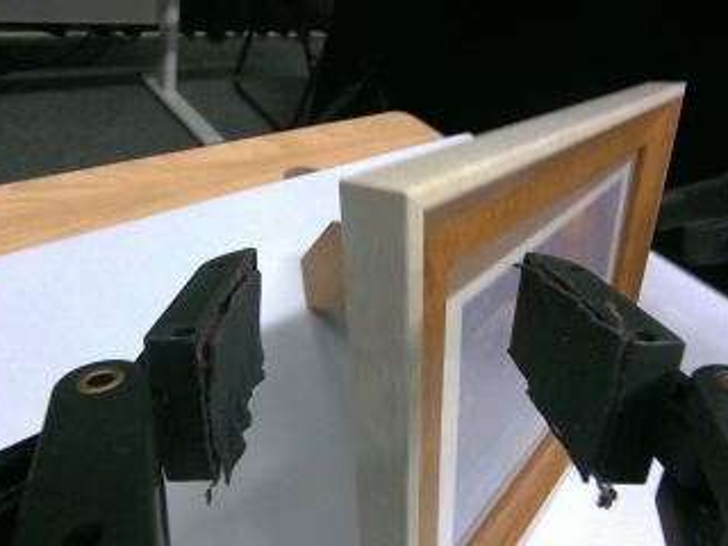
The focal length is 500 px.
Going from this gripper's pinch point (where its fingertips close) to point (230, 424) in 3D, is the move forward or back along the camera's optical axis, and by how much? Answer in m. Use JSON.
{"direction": "back", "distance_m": 0.032}

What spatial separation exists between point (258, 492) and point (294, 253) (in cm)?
18.1

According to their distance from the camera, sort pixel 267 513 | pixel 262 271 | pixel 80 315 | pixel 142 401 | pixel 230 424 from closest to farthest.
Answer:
pixel 142 401
pixel 230 424
pixel 267 513
pixel 80 315
pixel 262 271

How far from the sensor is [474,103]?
136.5 cm

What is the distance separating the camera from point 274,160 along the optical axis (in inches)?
19.44

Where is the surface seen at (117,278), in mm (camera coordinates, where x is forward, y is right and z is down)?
(303, -155, 4)

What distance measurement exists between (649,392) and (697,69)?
109.4 cm

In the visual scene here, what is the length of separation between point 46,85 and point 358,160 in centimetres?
160.1

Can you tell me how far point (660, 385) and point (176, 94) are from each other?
1940 millimetres

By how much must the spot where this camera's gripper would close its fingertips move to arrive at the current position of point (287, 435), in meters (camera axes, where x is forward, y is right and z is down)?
(0.145, -0.045, 0.078)

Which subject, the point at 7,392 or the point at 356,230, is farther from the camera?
the point at 7,392

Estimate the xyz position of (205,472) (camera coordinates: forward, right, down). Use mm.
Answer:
(75, -25, 31)

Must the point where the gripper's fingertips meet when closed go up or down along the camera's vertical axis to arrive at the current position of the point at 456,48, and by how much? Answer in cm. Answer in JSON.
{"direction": "up", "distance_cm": 62.4}

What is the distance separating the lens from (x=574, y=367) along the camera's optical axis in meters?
0.084

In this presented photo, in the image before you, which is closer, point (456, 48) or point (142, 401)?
point (142, 401)

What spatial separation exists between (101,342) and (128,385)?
0.233m

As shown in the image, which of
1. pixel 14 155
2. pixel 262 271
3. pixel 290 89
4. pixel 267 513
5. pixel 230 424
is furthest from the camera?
pixel 290 89

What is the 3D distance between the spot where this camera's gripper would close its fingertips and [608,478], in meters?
0.054

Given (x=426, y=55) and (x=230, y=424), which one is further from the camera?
(x=426, y=55)

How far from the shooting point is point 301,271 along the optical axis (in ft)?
1.153

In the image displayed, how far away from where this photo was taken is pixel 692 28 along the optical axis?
3.018 ft

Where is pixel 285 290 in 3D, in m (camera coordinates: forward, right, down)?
(0.338, -0.054, 0.012)

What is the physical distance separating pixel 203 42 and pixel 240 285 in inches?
99.91

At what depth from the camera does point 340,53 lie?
157.6 centimetres

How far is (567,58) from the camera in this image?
44.11 inches

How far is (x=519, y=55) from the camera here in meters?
1.217

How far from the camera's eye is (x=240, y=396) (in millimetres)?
88
